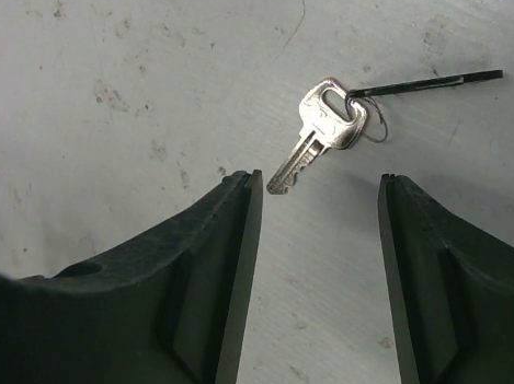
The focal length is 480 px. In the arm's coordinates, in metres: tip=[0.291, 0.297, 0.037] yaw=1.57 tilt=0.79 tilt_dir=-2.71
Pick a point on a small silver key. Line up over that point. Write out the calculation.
Small silver key: pixel (330, 132)
Spot straight below the gripper: (350, 160)
Gap right in the image ≈ -0.008 m
Gap up in the image ≈ 0.010 m
Image right, in the arm's axes = (cos(yaw), sin(yaw)) = (cos(1.57), sin(1.57)) = (0.001, 1.000)
Image up, in the arm's axes = (-sin(yaw), cos(yaw)) = (-1.000, 0.001)
Move = gap right × image right + gap up × image up = -0.008 × (0.001, 1.000) + 0.010 × (-1.000, 0.001) = (-0.010, -0.008) m
New position = tip + move = (0.291, 0.297) + (-0.010, -0.008) = (0.281, 0.289) m
Distance to move = √((-0.010)² + (-0.008)²) = 0.013 m
Lined up already (within 0.02 m)? 0.013 < 0.02, so yes
